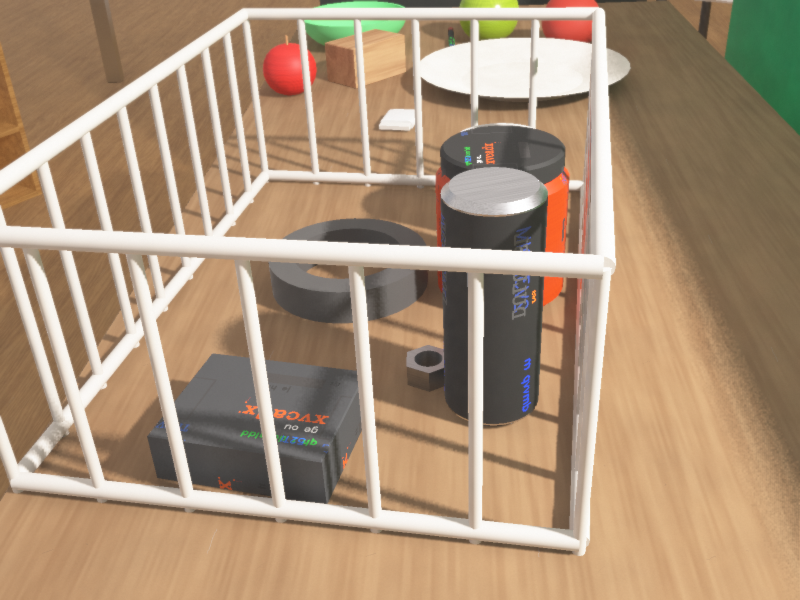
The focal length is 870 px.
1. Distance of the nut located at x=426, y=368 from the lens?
~505 mm
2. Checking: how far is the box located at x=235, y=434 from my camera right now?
~436 mm
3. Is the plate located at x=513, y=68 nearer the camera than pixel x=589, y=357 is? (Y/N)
N
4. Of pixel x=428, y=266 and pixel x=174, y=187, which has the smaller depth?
pixel x=428, y=266
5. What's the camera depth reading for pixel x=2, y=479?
~1416 mm
